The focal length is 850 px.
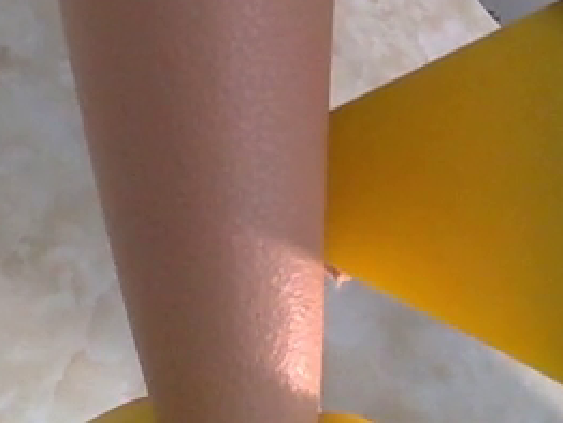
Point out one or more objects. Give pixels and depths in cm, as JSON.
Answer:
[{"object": "leather", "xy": [213, 54], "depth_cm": 6.0}]

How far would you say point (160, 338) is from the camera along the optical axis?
67 mm

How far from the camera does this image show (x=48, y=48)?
1.119 feet

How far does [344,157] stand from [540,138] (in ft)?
0.071

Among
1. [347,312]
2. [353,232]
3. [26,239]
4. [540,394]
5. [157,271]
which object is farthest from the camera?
[540,394]

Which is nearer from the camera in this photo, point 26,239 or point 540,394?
point 26,239

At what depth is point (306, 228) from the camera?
67 mm

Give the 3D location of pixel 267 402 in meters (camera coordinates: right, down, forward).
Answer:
(-0.001, 0.015, 0.067)

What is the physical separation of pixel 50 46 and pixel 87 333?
127mm

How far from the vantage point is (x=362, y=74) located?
0.467 meters

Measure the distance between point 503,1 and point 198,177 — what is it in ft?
2.173

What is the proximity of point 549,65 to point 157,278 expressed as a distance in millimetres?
35

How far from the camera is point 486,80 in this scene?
0.073 meters

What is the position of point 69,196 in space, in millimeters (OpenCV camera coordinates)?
(-78, -6, 311)

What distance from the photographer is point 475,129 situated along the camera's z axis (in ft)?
0.243

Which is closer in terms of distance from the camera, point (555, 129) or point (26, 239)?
point (555, 129)

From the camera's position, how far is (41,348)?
0.274 metres

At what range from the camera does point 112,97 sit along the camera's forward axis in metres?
0.063
